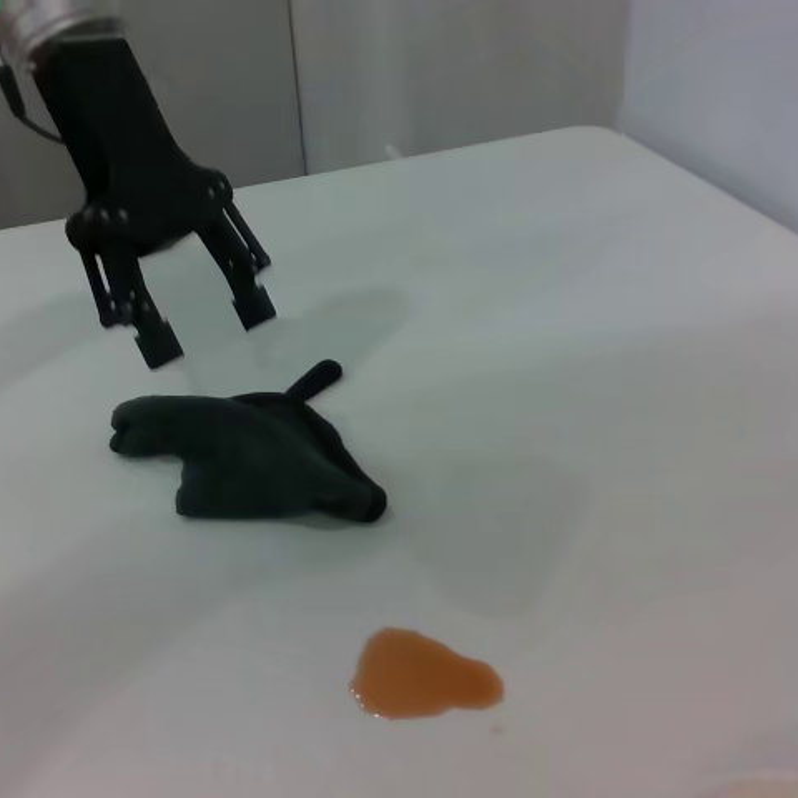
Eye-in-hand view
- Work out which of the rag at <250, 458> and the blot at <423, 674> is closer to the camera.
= blot
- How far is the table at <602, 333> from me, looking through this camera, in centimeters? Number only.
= 57.1
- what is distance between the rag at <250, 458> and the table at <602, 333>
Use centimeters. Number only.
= 23.7
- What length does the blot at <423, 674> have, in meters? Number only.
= 0.053
